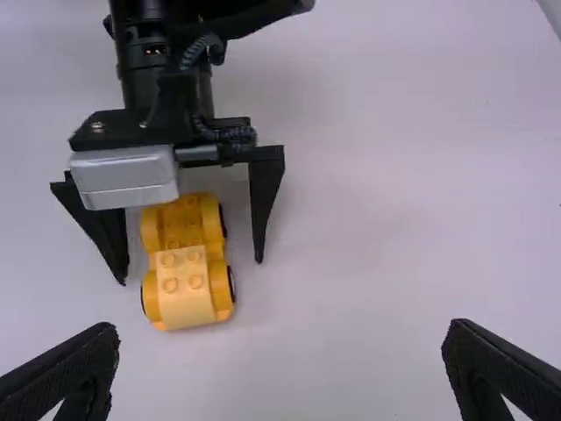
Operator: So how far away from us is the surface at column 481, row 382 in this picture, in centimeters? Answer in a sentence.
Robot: Seen from the camera, the surface at column 481, row 382 lies at a depth of 8.1 cm.
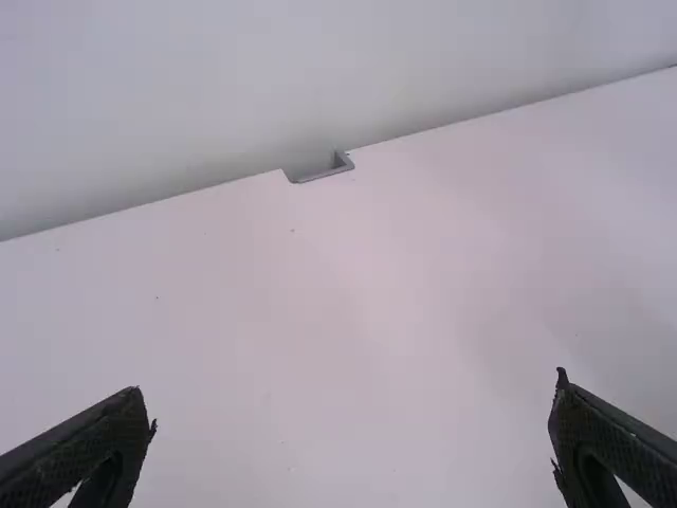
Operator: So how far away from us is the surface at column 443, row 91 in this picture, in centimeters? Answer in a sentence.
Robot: Seen from the camera, the surface at column 443, row 91 lies at a depth of 45.6 cm.
